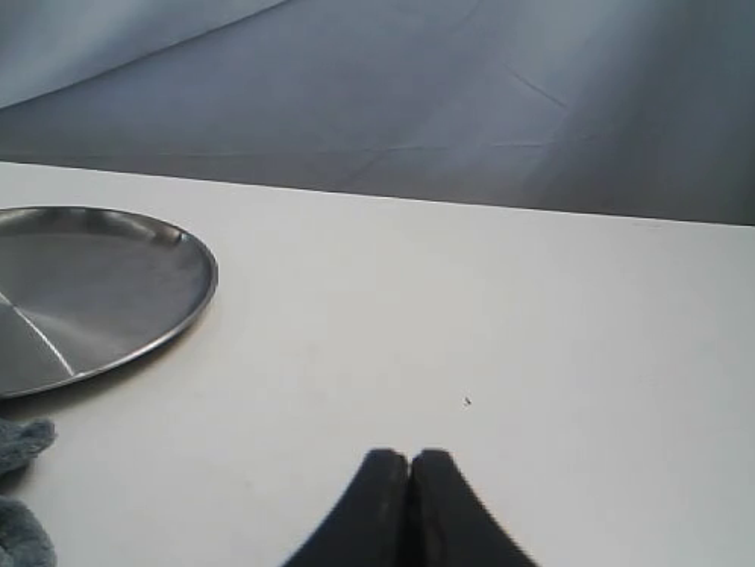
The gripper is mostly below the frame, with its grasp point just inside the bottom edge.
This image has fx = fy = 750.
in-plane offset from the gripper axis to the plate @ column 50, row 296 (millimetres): left: 197 / down: 57
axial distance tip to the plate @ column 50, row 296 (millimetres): 313
